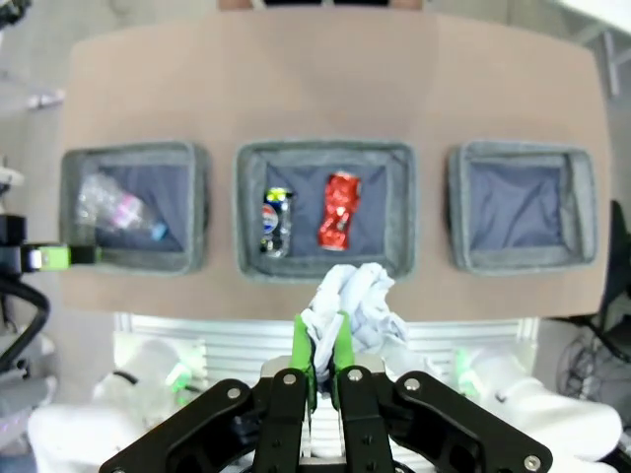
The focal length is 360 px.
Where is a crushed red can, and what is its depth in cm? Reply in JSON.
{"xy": [342, 189], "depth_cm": 57.2}
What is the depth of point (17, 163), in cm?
150.8
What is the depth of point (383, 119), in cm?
60.4
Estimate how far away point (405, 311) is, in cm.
63.3
